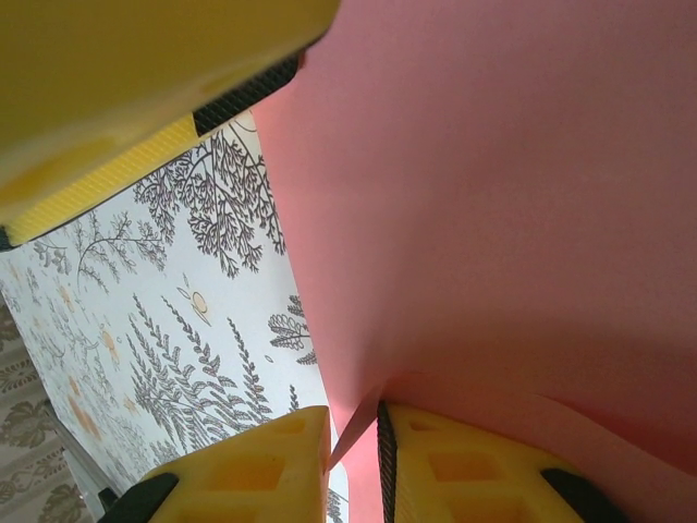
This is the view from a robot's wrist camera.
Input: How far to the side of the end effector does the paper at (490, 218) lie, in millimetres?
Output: right: 19
